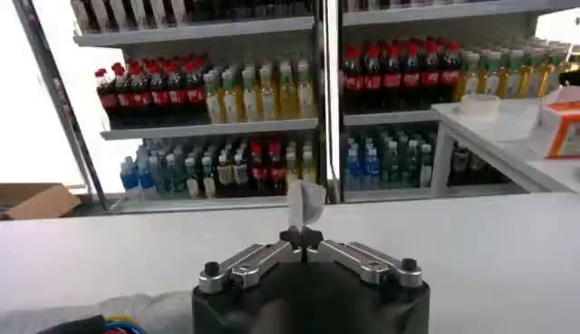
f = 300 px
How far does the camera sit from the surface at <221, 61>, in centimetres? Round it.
141 centimetres.
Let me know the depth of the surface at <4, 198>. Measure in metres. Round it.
2.02 metres.
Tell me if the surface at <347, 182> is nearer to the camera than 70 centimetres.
No.
